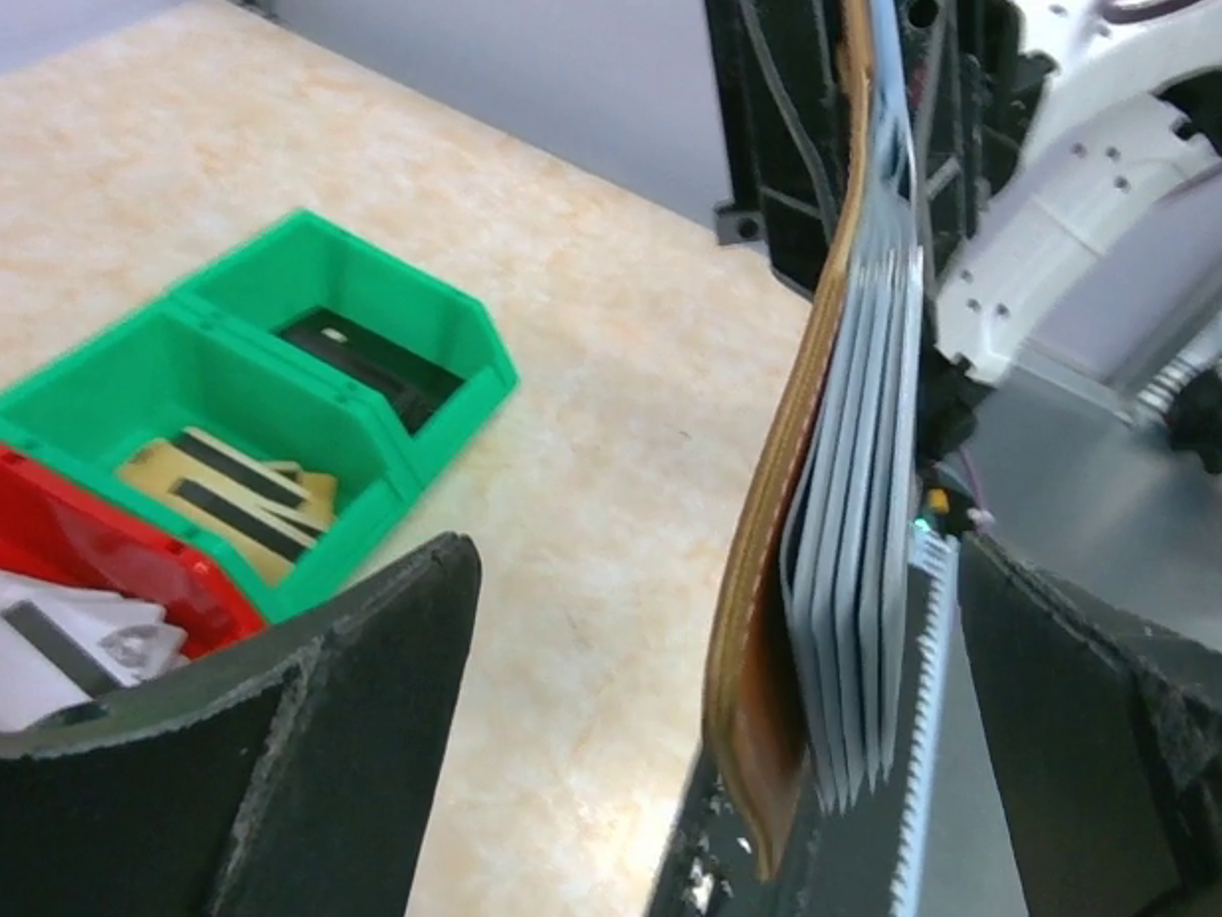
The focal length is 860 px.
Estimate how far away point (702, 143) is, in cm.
84.3
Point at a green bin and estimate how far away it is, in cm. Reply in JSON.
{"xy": [167, 373], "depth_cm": 50.5}
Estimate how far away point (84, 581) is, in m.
0.437
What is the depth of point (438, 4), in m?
0.847
